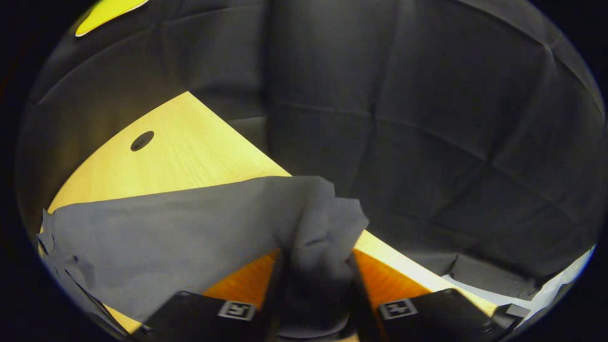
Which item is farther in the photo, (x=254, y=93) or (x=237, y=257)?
(x=254, y=93)

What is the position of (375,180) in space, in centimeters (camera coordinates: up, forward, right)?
(-2.8, 51.0, 19.0)

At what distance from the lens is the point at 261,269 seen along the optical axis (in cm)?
10.7

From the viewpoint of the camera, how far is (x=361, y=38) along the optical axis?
0.299 metres

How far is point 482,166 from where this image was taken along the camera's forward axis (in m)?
0.343

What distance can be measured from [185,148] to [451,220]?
0.694 m

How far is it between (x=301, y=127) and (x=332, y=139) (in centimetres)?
8.4

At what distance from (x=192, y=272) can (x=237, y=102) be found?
0.470m

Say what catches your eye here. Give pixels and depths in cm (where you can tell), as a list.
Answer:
- grey sleeve [319,237]
- grey shirt [159,244]: 14.6 cm
- wooden bench [185,149]: 25.8 cm
- black cloth wall [410,93]: 33.6 cm

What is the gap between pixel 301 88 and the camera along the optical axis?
0.422m

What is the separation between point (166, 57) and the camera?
0.292 metres

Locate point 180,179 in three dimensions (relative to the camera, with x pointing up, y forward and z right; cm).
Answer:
(-1.3, 22.1, -15.6)

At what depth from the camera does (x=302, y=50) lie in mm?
358

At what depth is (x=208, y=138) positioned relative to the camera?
10.75 inches

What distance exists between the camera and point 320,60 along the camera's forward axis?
0.359 m

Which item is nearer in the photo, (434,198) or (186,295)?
(186,295)

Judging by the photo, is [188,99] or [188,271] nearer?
[188,271]

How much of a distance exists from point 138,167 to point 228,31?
38.3 centimetres
